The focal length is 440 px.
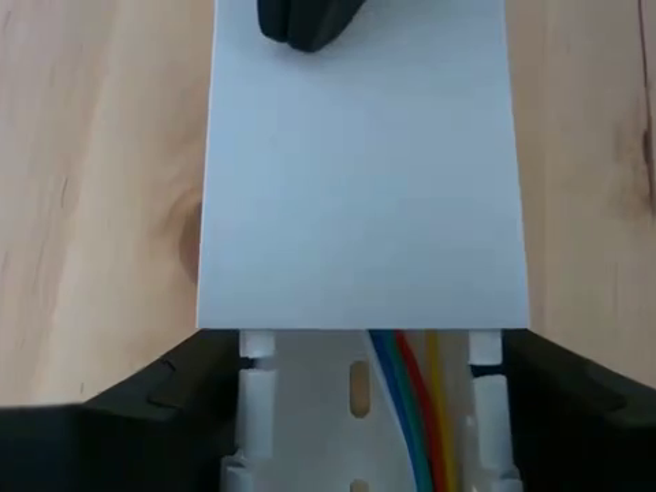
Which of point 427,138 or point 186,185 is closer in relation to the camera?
point 427,138

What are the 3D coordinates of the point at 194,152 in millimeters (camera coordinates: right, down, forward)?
(-38, -27, 127)

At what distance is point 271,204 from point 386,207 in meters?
0.020

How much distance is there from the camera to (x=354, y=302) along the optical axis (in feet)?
0.251

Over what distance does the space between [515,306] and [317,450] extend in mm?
63

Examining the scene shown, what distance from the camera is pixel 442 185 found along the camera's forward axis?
0.080 metres

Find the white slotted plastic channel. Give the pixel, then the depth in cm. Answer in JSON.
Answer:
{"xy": [320, 424], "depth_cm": 11.0}

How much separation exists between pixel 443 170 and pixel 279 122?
0.031 meters

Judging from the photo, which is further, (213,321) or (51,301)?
(51,301)

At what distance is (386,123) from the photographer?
0.268 feet

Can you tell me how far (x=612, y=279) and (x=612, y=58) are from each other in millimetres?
62

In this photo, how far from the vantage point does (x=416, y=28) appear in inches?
3.36

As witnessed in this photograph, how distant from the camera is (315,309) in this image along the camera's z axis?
0.076m

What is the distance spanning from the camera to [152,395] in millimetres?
61

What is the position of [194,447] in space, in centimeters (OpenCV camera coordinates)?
(-1.9, 2.9, 6.2)

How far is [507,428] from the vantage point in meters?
0.081

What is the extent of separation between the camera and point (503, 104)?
8.3 centimetres
